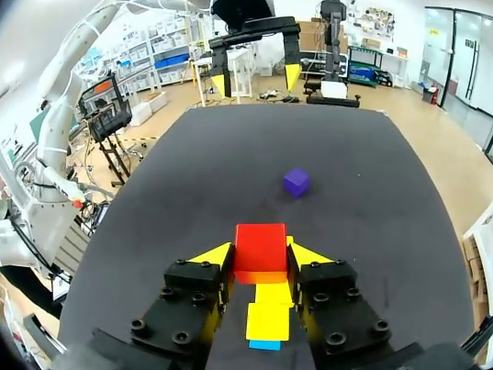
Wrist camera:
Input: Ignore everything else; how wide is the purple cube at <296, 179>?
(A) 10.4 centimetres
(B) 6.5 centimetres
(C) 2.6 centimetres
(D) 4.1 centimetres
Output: (D)
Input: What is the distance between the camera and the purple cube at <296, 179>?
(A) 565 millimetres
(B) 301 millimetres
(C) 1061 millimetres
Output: (B)
